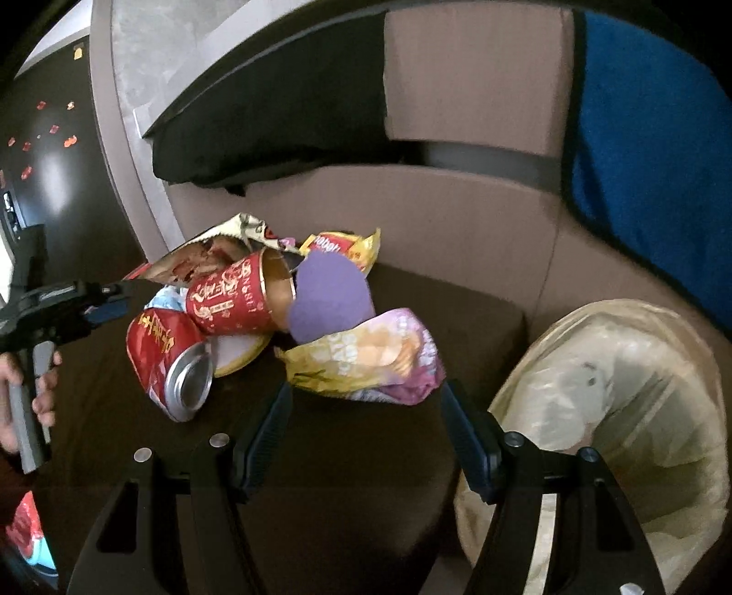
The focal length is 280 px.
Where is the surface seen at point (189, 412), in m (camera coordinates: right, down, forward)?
(-0.131, 0.077, 0.172)

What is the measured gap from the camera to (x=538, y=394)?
0.482 ft

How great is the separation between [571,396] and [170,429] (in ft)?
0.969

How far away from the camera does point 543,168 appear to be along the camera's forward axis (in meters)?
0.163

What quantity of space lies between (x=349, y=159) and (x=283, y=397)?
9.76 inches

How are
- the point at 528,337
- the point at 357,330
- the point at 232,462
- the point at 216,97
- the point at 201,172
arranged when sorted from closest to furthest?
the point at 232,462 < the point at 357,330 < the point at 528,337 < the point at 216,97 < the point at 201,172

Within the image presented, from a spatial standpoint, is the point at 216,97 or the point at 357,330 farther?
the point at 216,97

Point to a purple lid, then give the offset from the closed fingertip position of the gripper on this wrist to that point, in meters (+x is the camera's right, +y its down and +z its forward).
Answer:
(329, 297), offset (-0.029, -0.047, 0.093)

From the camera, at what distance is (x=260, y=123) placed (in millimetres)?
260

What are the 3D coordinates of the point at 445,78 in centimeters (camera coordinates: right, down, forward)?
(6.2, -17.7, 15.5)

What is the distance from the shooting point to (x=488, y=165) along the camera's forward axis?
7.64 inches

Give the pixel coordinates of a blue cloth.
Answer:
[654,150]

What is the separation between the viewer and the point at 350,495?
5.52 inches

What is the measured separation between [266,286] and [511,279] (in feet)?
0.703

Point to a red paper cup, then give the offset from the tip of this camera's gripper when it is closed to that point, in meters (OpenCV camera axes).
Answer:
[237, 297], offset (-0.092, -0.046, 0.059)

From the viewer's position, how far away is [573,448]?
0.374 feet

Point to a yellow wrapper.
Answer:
(347, 247)

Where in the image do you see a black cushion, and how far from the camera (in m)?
[284, 119], 0.242 m

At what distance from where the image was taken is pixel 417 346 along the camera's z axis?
0.191m

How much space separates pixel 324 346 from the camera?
18.9cm

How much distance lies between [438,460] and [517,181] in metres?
0.215

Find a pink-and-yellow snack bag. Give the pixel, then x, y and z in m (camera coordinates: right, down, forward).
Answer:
(370, 357), at (0.004, 0.032, 0.190)

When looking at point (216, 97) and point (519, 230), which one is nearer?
point (519, 230)
